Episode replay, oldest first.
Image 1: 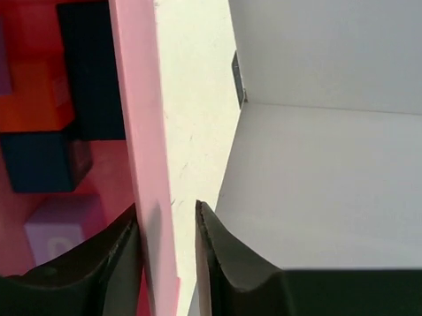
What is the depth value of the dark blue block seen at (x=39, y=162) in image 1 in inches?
5.6 inches.
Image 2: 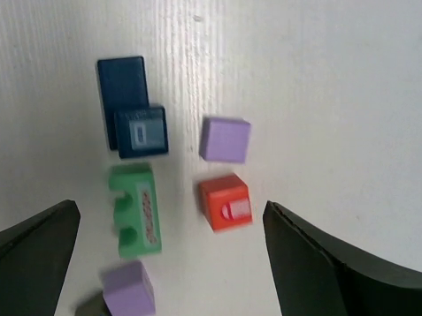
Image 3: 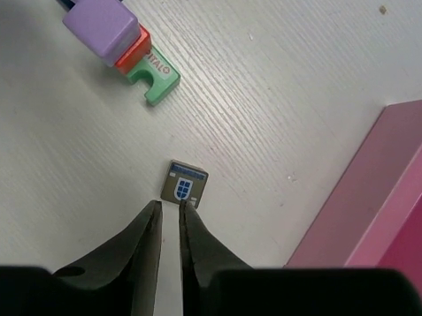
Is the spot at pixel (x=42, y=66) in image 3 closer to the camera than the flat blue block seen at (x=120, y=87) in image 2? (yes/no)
No.
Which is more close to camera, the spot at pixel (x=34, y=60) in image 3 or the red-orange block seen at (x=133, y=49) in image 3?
The red-orange block seen at (x=133, y=49) in image 3.
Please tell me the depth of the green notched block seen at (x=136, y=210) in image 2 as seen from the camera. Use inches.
8.9 inches.
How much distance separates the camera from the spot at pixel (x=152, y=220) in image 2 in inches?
9.1 inches.
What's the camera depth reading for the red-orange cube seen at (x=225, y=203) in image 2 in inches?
9.4 inches.
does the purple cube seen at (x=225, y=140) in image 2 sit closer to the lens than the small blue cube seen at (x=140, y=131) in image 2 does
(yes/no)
No.
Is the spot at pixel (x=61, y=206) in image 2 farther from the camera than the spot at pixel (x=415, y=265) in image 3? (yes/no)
No.
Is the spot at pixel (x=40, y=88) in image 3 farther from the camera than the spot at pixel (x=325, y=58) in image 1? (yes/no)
No.
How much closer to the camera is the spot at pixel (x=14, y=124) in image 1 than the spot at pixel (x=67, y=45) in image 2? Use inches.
3.3 inches.
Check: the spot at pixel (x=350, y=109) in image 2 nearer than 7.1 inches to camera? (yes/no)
No.
